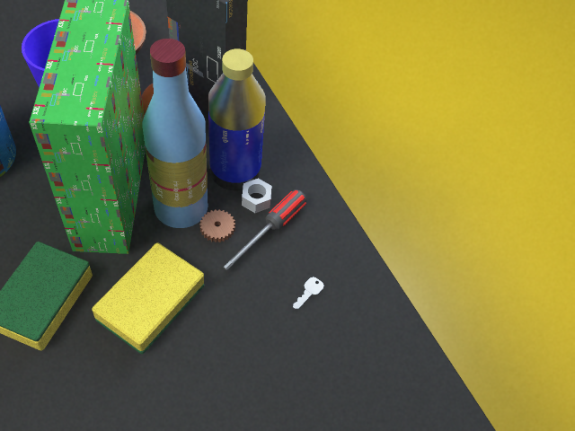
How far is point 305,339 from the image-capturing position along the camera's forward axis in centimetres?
70.9

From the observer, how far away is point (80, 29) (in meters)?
0.64

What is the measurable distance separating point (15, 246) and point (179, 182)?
0.640 ft

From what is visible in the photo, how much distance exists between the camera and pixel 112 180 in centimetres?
64.3

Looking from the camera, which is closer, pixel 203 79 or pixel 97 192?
pixel 97 192

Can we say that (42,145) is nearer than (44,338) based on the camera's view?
Yes

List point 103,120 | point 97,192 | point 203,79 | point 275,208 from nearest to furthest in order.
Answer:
point 103,120 < point 97,192 < point 275,208 < point 203,79

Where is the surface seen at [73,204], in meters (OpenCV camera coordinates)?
(-0.206, -0.011, 0.674)

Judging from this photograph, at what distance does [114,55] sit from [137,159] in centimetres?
17.1

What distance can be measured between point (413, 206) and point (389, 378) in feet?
3.11

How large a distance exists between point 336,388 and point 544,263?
39.57 inches

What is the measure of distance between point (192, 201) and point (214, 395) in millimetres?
202

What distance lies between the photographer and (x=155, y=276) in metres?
0.71

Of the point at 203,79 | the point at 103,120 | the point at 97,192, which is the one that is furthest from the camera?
the point at 203,79

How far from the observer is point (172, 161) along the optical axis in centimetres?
67.6

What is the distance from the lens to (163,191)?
72.2 centimetres

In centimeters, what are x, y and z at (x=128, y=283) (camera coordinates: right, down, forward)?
(-15.8, 6.8, 70.1)

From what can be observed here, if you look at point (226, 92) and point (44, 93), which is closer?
point (44, 93)

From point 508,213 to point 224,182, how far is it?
3.285ft

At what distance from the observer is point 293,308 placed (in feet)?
2.38

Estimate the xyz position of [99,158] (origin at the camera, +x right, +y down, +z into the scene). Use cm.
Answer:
(-16.5, -5.0, 61.6)

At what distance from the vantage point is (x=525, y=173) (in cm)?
168.5

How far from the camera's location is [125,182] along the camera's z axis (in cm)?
70.8
